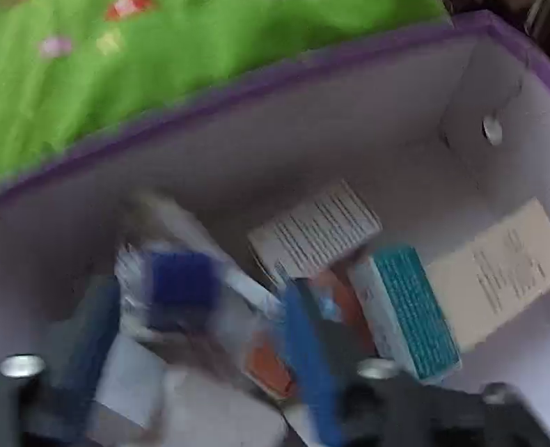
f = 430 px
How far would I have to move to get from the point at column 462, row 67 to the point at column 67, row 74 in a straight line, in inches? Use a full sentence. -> The point at column 67, row 74 lies at a distance from the point at column 462, row 67 of about 9.3 in.
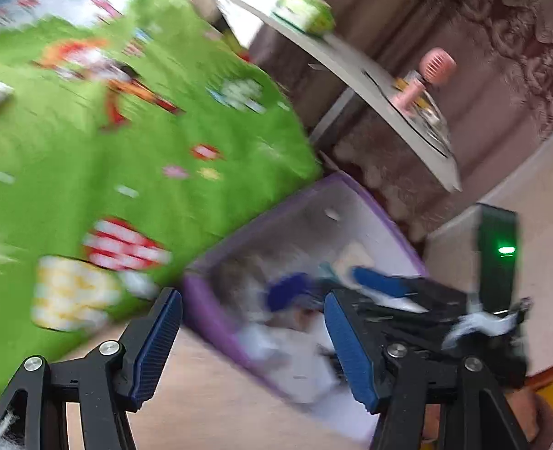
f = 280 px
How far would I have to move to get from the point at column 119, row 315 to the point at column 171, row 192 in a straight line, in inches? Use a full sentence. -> The point at column 171, row 192 lies at a distance from the point at column 119, row 315 of about 4.8 in.
